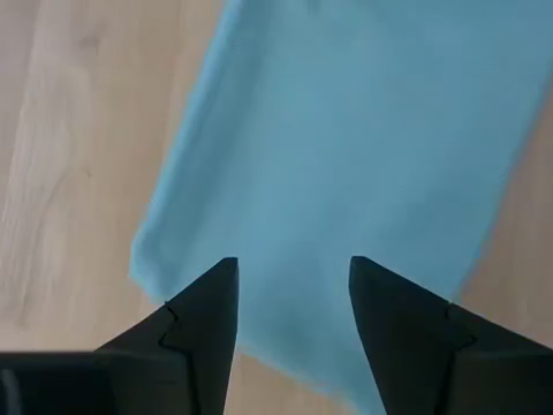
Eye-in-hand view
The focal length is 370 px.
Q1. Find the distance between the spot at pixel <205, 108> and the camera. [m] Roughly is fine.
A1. around 0.15 meters

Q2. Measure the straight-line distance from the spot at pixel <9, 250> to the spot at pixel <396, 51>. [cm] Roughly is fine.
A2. around 21 centimeters

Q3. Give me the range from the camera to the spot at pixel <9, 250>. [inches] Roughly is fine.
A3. around 7 inches

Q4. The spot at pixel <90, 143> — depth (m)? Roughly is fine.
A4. around 0.18 meters

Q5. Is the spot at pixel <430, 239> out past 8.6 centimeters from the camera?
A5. yes

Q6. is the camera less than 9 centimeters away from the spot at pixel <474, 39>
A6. no

